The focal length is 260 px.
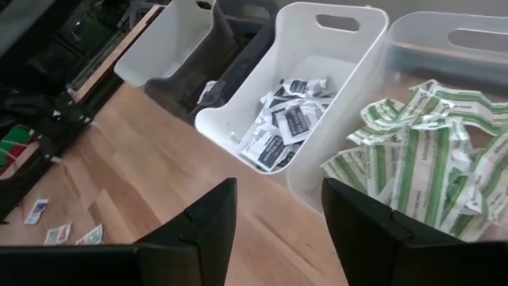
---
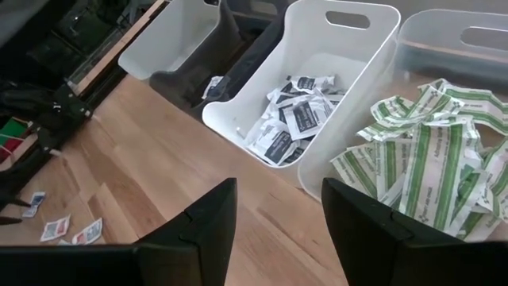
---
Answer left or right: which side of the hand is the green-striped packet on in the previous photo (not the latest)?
Right
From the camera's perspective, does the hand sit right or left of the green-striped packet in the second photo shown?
Left
